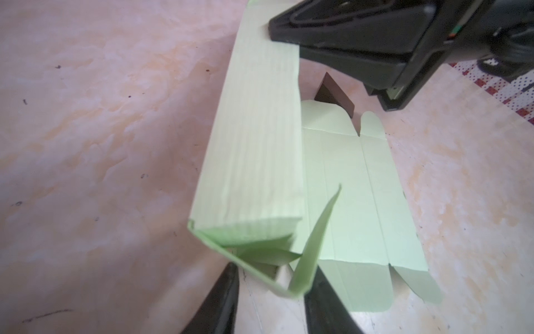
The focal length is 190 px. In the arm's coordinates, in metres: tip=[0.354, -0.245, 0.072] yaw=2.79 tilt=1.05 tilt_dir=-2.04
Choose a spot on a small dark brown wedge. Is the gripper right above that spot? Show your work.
Small dark brown wedge: at (336, 95)
Spot straight below the gripper: (252, 281)
Error right in the image: about 0.102 m
Error up in the image: about 0.204 m
Image right, in the arm's axes = (cos(yaw), sin(yaw)) = (cos(2.79), sin(2.79)) = (-0.939, 0.344)
Image up, in the arm's axes = (-sin(yaw), cos(yaw)) = (-0.344, -0.939)
Move = error right * image right + error up * image up = 0.102 * (-0.939, 0.344) + 0.204 * (-0.344, -0.939) = (-0.166, -0.156) m
Target = tip + move = (0.354, -0.245) + (-0.166, -0.156) = (0.188, -0.401) m
Distance to move = sqrt((-0.166)^2 + (-0.156)^2) = 0.228 m
Lined up (within 0.02 m)? 0.228 >= 0.02, so no
